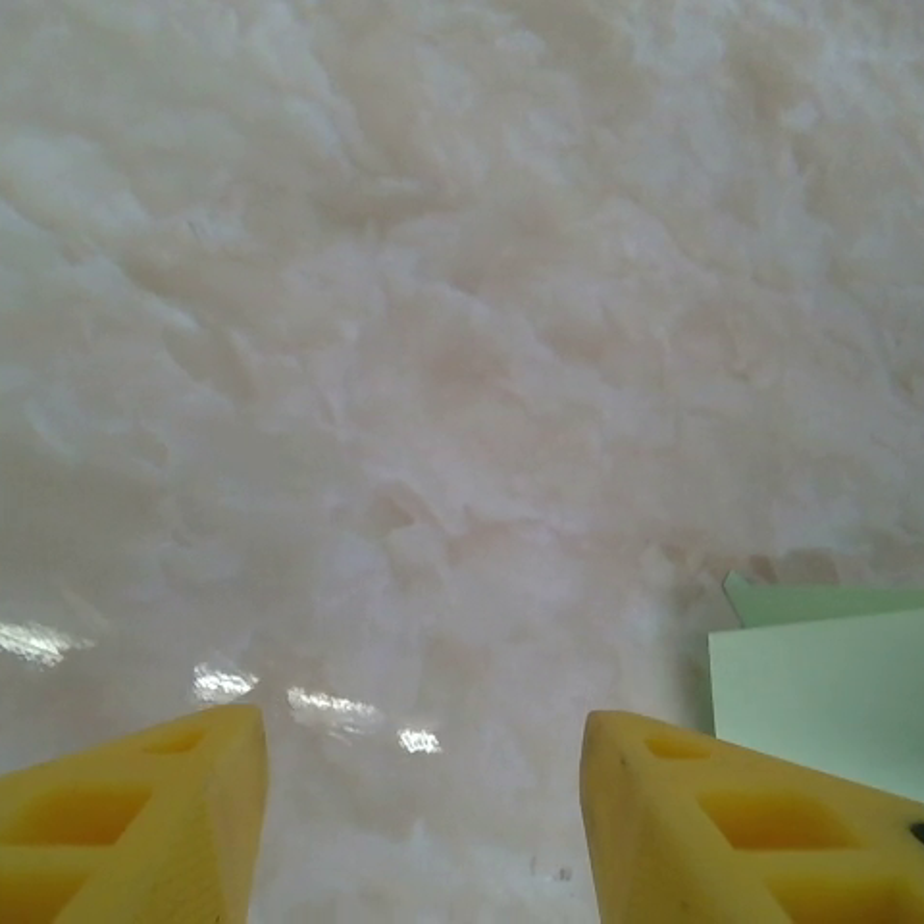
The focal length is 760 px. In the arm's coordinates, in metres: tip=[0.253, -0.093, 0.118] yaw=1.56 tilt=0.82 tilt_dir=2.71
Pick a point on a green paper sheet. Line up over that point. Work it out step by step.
Green paper sheet: pixel (919, 703)
Spot straight below the gripper: (252, 710)
Offset right in the image ≈ 0.156 m
Offset up in the image ≈ 0.002 m
Image right, in the arm's axes = (cos(yaw), sin(yaw)) = (cos(1.56), sin(1.56)) = (0.011, 1.000)
Image up, in the arm's axes = (-sin(yaw), cos(yaw)) = (-1.000, 0.011)
Move = offset right * image right + offset up * image up = 0.156 * (0.011, 1.000) + 0.002 * (-1.000, 0.011) = (0.000, 0.156) m
Target = tip + move = (0.253, -0.093) + (0.000, 0.156) = (0.253, 0.063) m
Length of the move = sqrt(0.000^2 + 0.156^2) = 0.156 m
Already lined up (within 0.02 m)? 0.156 >= 0.02, so no
